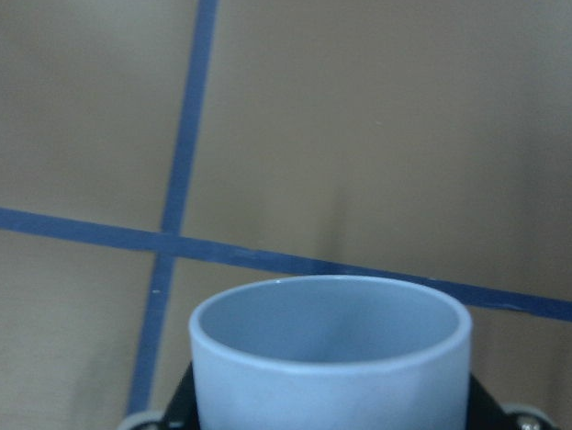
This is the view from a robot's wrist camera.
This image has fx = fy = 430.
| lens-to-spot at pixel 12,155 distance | 20.4 centimeters |
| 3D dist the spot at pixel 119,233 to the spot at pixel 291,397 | 13.6 centimeters |
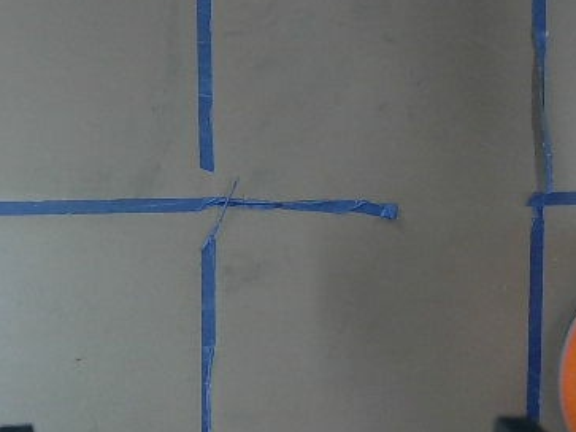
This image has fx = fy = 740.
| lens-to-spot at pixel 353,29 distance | 51.7 centimeters |
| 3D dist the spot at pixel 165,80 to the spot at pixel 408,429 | 30.6 centimeters |
